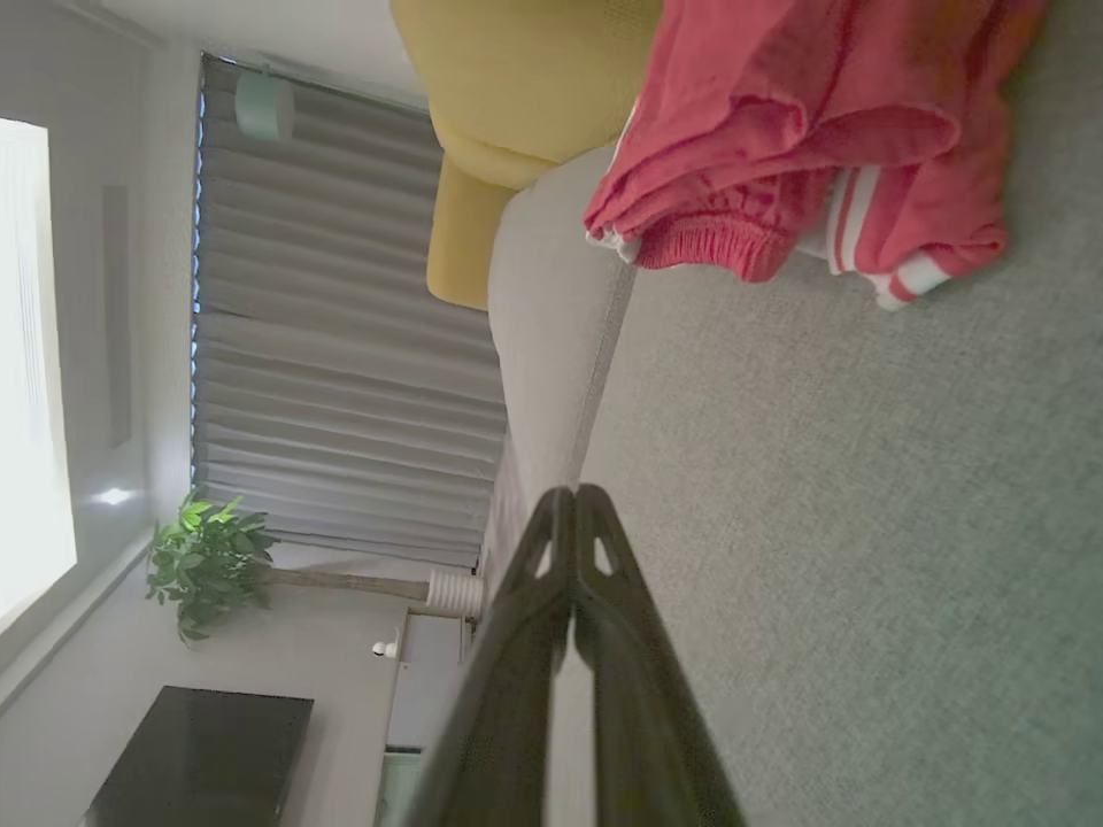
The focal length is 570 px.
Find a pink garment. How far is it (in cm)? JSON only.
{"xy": [820, 118], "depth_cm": 12.7}
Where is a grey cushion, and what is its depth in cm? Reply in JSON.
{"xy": [560, 288], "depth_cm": 77.9}
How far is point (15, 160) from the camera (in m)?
2.250
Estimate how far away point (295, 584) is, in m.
3.572
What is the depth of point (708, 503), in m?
0.233
